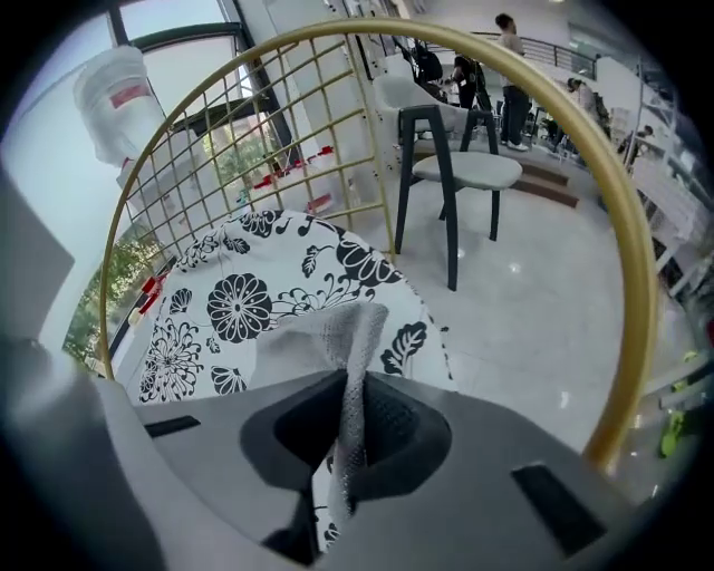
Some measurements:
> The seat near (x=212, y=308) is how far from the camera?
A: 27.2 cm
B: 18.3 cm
B
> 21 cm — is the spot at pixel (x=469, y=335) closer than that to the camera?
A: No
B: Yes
A
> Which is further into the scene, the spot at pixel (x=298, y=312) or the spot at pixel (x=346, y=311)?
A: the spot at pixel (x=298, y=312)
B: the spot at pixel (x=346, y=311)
A
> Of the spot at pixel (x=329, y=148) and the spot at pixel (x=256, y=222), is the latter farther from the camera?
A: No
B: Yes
A
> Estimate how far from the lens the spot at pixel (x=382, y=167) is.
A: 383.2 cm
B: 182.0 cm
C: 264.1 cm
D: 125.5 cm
D
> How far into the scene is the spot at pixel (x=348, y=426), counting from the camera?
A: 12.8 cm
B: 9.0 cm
B
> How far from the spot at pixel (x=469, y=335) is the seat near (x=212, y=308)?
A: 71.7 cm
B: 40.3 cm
A
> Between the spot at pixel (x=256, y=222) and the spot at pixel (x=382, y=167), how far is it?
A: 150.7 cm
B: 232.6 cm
A
